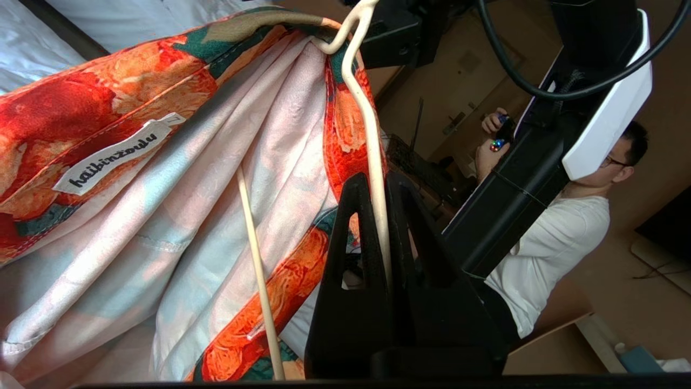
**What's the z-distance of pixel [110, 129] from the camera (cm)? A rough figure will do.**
I'd estimate 12 centimetres.

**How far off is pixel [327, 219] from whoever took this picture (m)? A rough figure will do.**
0.17 metres.

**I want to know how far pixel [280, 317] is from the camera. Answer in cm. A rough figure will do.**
I'd estimate 17 centimetres.

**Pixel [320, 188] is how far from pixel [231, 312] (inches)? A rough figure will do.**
Close to 3 inches.

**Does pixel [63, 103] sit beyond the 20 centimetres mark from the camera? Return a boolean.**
false

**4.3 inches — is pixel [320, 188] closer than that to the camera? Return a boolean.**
false

